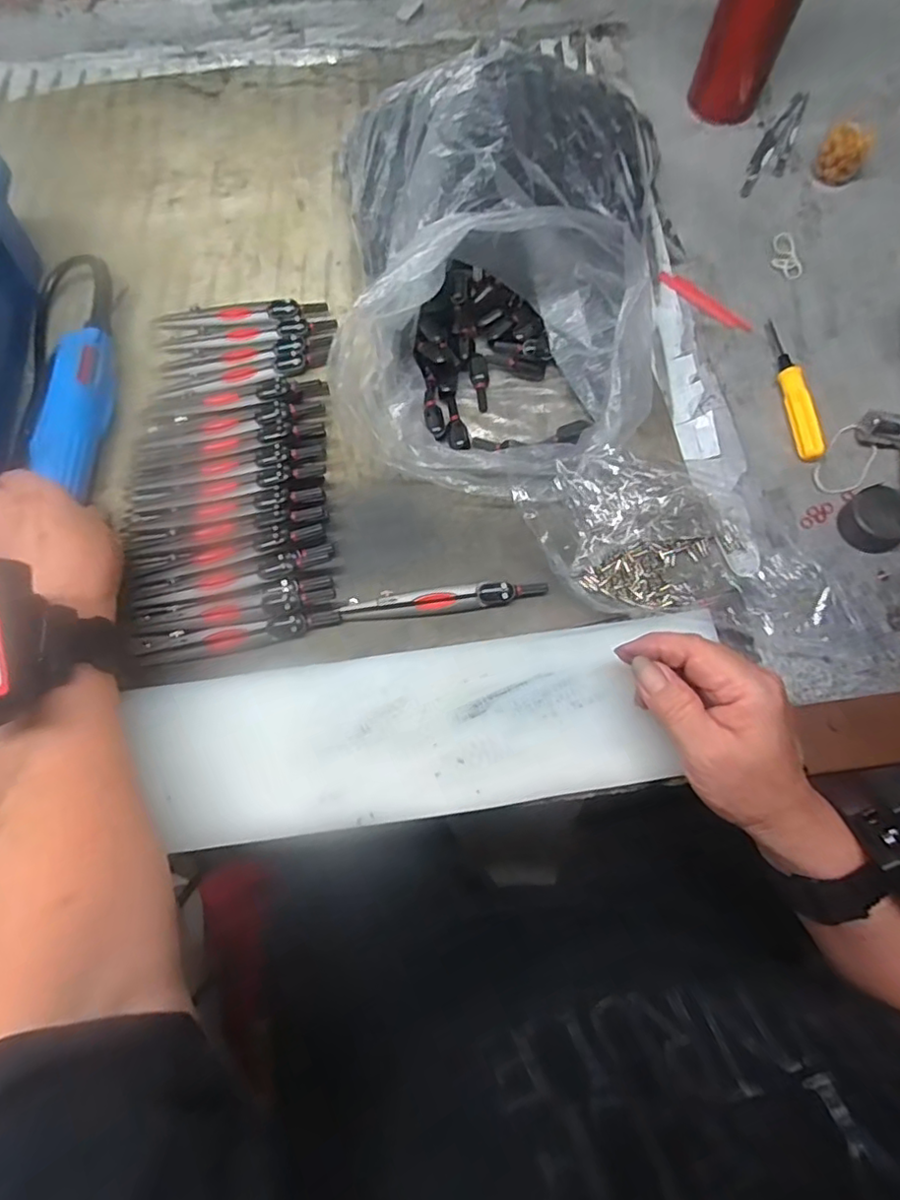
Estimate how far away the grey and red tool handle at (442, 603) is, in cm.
37.8
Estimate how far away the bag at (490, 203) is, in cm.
40.6
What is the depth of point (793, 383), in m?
0.428
